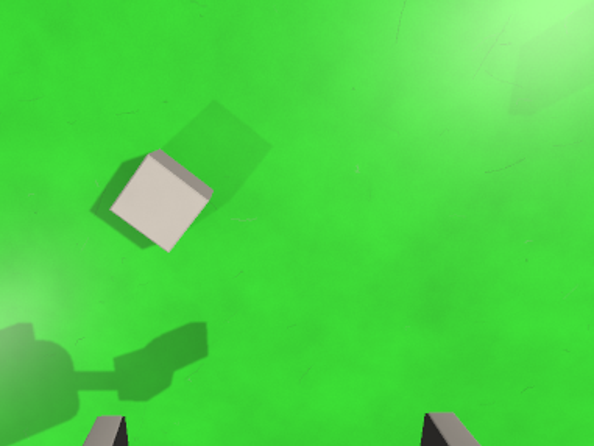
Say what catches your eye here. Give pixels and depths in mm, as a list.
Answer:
- block (161, 200): 170 mm

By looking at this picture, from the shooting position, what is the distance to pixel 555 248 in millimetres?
225

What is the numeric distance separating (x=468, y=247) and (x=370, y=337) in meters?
0.07

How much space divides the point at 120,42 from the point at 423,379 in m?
0.23

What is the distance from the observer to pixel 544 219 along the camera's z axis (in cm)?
22.0

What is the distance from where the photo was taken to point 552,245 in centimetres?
22.4

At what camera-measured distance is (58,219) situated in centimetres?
19.2

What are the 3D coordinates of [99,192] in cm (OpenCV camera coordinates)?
(-9.9, -1.5, 19.1)

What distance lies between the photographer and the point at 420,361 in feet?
0.77

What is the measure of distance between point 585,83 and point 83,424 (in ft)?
1.01

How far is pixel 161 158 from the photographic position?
0.577ft

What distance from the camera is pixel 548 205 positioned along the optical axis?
218mm

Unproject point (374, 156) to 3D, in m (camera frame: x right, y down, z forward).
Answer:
(0.034, -0.030, 0.203)

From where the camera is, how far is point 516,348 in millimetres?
238
